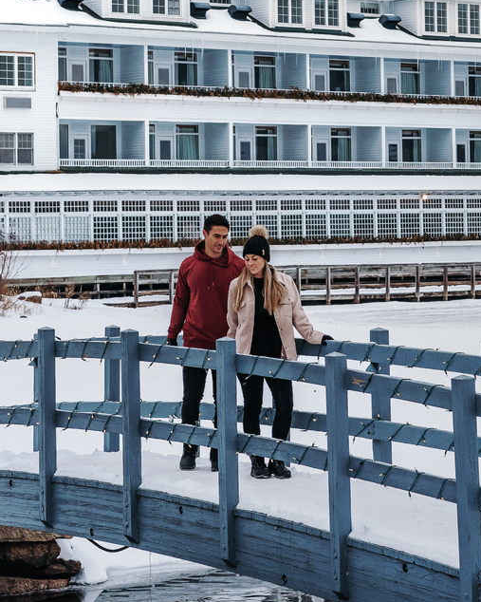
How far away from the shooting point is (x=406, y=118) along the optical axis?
59.7 m

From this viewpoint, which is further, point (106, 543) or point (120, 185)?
point (120, 185)

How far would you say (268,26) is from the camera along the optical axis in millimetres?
56490

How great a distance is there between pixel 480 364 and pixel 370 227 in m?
46.2

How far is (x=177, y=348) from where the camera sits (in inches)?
415

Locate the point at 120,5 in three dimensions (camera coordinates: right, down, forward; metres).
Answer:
(-4.51, -11.13, 52.87)

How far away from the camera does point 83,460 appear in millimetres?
12792

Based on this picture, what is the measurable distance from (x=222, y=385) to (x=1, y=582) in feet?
19.2

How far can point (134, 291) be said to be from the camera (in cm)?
4307

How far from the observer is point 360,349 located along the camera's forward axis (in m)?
11.2

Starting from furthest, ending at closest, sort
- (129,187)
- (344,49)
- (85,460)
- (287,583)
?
1. (344,49)
2. (129,187)
3. (85,460)
4. (287,583)

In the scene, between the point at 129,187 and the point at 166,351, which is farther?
the point at 129,187

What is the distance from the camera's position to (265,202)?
174 ft

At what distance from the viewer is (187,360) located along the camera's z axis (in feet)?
34.2

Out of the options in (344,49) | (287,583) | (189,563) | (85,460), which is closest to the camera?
(287,583)

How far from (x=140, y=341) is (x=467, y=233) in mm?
47292

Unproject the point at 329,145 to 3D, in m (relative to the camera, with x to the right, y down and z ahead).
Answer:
(3.72, -6.46, 58.83)

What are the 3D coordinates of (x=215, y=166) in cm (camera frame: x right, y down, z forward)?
(-95, -514, 5415)

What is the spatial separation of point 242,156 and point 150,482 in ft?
153

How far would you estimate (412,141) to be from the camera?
61.7 m

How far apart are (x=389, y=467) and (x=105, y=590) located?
22.7 feet

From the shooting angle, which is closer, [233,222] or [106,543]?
[106,543]

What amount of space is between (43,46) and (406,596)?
144 feet
